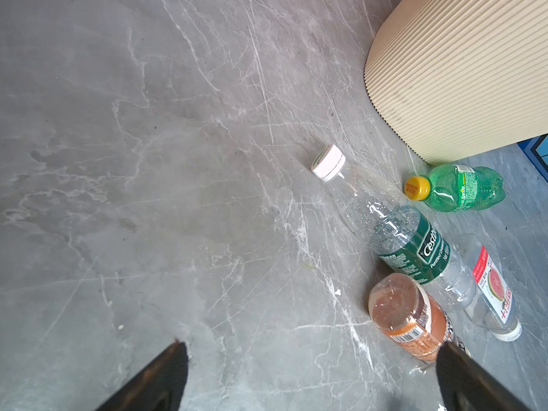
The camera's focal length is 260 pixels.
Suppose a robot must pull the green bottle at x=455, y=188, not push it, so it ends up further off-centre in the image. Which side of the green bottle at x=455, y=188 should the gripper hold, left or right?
right
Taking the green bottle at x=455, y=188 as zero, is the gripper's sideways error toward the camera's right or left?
left
